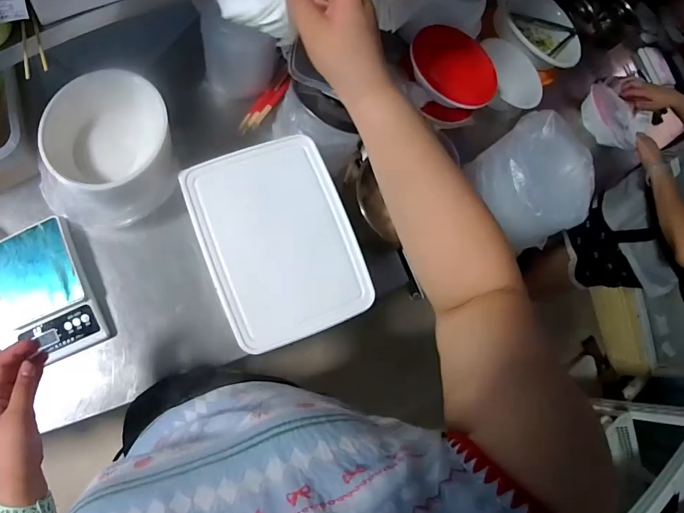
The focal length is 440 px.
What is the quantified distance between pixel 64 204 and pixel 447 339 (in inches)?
21.49

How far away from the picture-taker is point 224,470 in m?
0.275

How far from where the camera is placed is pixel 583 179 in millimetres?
606

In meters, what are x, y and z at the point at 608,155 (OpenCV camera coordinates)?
(0.742, -0.264, 1.011)

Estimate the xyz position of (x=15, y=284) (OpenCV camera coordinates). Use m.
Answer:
(-0.482, 0.043, 0.520)

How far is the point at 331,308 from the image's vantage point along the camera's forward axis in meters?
0.566

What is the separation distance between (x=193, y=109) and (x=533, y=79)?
708 millimetres

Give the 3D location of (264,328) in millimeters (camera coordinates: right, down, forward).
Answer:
(-97, 91, 542)

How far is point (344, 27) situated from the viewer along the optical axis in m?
0.316

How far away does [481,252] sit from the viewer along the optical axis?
0.356 metres

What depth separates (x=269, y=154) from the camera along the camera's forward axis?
0.569 meters

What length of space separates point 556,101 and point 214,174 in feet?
2.945

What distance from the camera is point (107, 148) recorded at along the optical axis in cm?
52.9

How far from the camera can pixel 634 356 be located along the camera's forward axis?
1.675m

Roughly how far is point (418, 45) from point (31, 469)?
0.794 meters

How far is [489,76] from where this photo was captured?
697 millimetres
